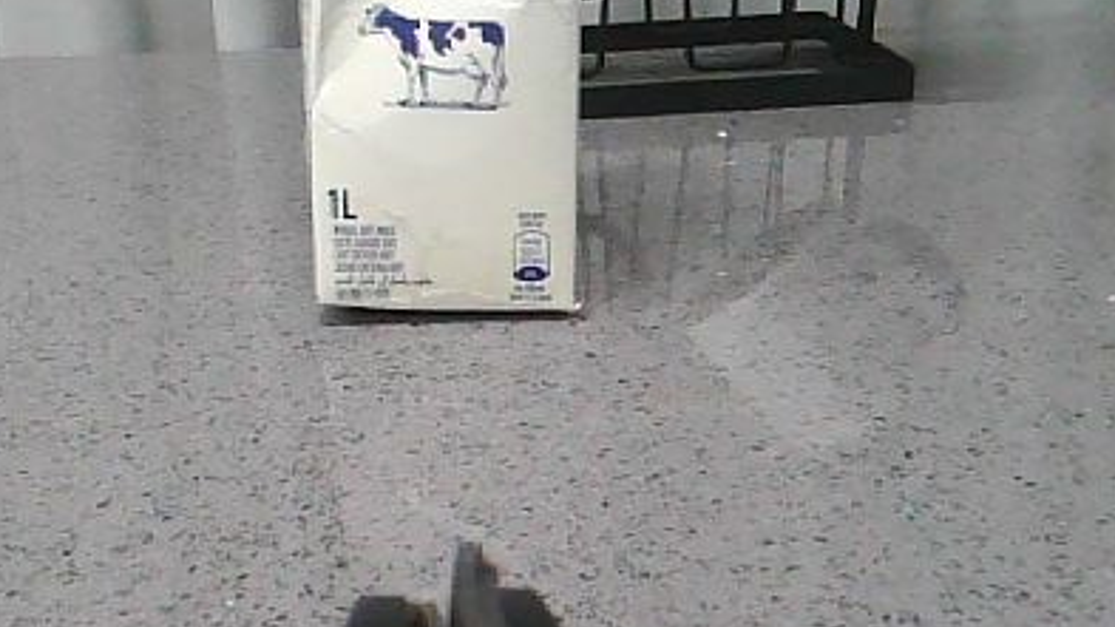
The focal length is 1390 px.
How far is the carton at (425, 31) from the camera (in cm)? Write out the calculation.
Real size: about 7.2 cm
Endpoints: (302, 31), (577, 31)
Apparent size = 577 - 302 = 275 px
Depth = focal length * real size / apparent size = 1390 * 7.2 / 275 = 36.4 cm
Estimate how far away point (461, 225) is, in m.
0.382
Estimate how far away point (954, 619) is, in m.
0.258
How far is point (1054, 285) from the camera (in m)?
0.401
